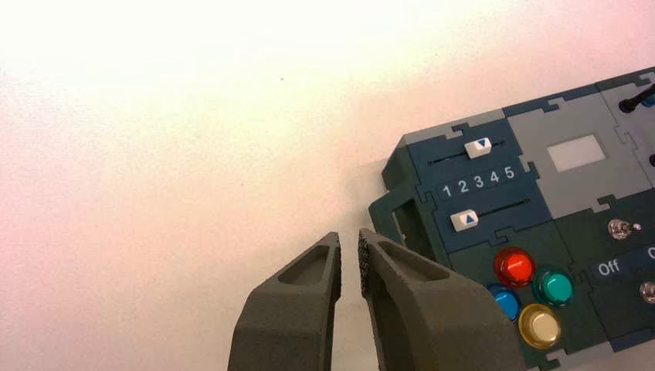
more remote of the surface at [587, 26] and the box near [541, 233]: the surface at [587, 26]
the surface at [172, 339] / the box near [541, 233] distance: 359 mm
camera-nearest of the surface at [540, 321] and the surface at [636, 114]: the surface at [540, 321]
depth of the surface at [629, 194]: 291 mm
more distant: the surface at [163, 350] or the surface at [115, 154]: the surface at [115, 154]
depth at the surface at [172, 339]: 334 mm
